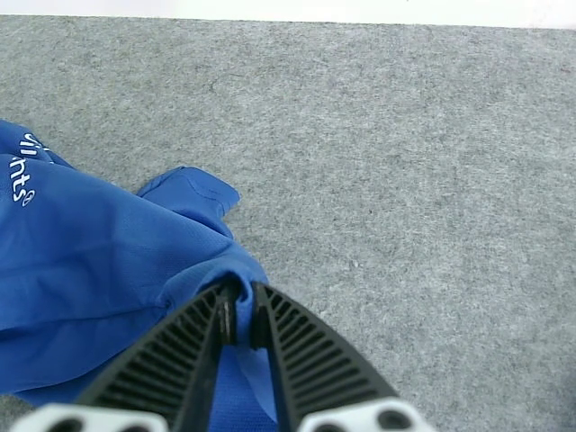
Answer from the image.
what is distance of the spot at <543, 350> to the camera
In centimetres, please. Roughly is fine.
26 cm

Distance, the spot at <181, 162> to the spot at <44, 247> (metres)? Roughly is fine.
0.13 m

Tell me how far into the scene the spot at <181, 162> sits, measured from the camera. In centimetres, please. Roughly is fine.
33 cm

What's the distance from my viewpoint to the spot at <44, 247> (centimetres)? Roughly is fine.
22 cm

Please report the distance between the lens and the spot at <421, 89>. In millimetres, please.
361 mm

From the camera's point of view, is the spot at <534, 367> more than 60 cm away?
No

